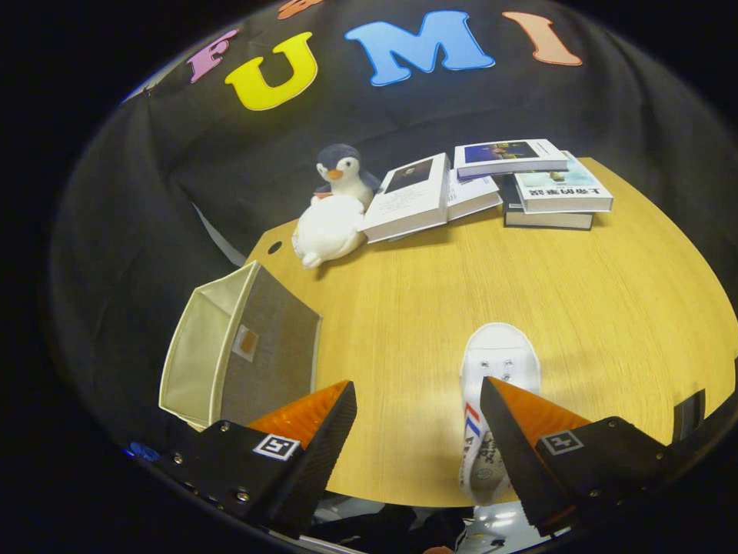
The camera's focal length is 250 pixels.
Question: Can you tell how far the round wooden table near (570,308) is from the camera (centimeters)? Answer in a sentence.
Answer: Along the camera's viewing axis, the round wooden table near (570,308) is 25.9 centimeters out.

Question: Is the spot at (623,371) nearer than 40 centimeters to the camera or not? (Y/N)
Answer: Y

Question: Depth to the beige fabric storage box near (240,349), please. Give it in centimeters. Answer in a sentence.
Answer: The distance from the camera to the beige fabric storage box near (240,349) is 25.8 centimeters.

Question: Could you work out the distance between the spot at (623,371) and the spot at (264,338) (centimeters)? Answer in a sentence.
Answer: A string stretched from the spot at (623,371) to the spot at (264,338) would measure 46.5 centimeters.

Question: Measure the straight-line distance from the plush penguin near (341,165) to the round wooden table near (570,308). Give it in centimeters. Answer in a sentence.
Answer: The distance from the plush penguin near (341,165) to the round wooden table near (570,308) is 54.1 centimeters.

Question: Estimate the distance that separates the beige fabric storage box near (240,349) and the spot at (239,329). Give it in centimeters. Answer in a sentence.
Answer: In the real scene, the beige fabric storage box near (240,349) and the spot at (239,329) are separated by 2.7 centimeters, point to point.

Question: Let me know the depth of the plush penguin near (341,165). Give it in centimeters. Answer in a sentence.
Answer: The distance between the lens and the plush penguin near (341,165) is 51.6 centimeters.

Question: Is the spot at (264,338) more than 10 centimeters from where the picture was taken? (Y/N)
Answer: Y

